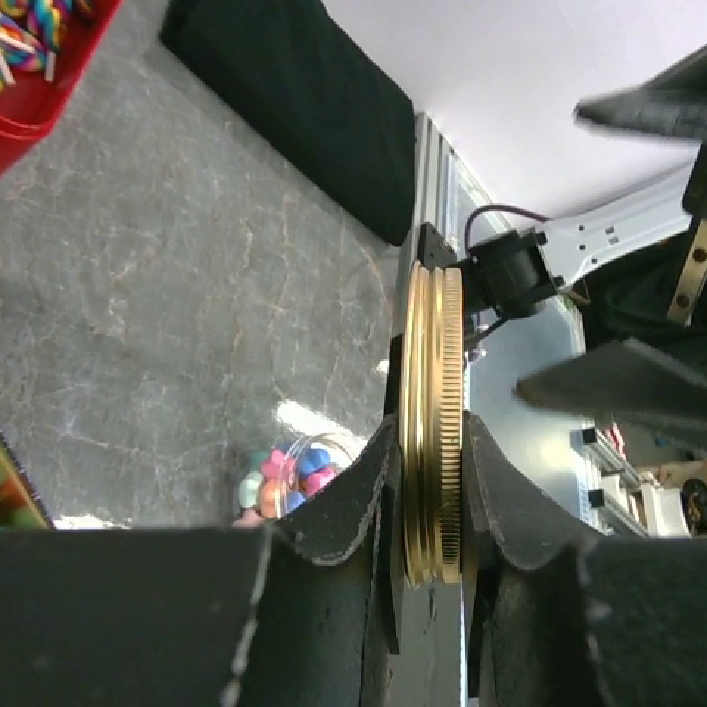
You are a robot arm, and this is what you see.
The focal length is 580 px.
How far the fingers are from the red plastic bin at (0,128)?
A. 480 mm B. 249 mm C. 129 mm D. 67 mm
B.
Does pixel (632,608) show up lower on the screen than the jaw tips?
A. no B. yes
B.
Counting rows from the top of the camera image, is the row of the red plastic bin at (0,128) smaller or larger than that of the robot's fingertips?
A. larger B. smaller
B.
